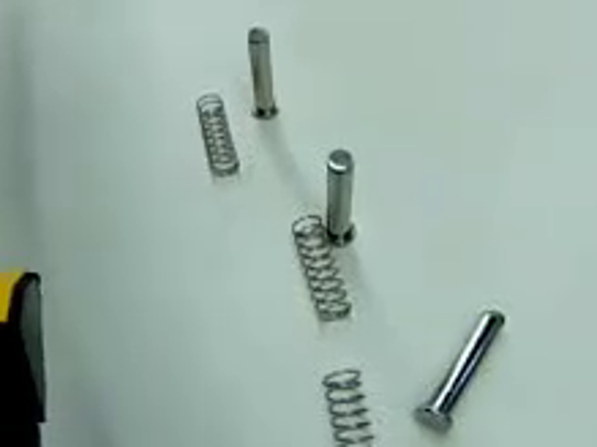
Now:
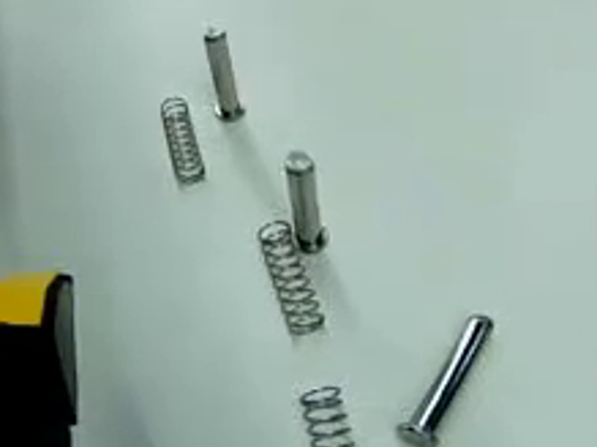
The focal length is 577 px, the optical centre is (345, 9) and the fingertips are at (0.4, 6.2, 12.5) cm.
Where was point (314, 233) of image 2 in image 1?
[344, 227]
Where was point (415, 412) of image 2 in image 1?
[431, 396]
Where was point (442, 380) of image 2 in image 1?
[456, 368]
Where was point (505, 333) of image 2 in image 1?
[514, 328]
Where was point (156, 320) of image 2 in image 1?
[188, 303]
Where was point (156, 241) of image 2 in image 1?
[190, 229]
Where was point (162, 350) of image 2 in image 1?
[193, 331]
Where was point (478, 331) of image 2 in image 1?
[490, 324]
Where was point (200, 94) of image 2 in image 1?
[236, 91]
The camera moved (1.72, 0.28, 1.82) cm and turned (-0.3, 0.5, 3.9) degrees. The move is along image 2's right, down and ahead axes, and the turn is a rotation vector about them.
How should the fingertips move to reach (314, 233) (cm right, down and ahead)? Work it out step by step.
Same point in image 1: (344, 227)
Lens distortion: large, but it mostly cancels out here
With the camera's turn undone = (344, 227) rotated by (0.3, -0.5, -3.9) degrees = (354, 223)
Parallax in x = 354 - 314 = 40 px
Pixels from centre = 354 - 345 = 9 px
Depth = (focal length × move right - pixels from centre × move ahead) / parallax = (577 × 1.72 - 9 × 1.82) / 40 = (992.44 - 16.38) / 40 = 976.06 / 40 = 24.4 cm
Right of the camera ≈ -1.4 cm
Down from the camera ≈ 10.0 cm
Offset = (right, down, depth) - fingertips = (-1.4, 10.0, 24.4) - (0.4, 6.2, 12.5) = (-1.8, 3.8, 11.9) cm
Between the fingers? no
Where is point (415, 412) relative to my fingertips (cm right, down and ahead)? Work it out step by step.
Same point in image 1: (431, 396)
Lens distortion: too large to triangulate
Estimated depth ≈ 17.1 cm
Right of the camera ≈ 2.6 cm
Down from the camera ≈ 14.6 cm
Offset = (right, down, depth) - fingertips = (2.6, 14.6, 17.1) - (0.4, 6.2, 12.5) = (2.2, 8.4, 4.6) cm
Between the fingers? no
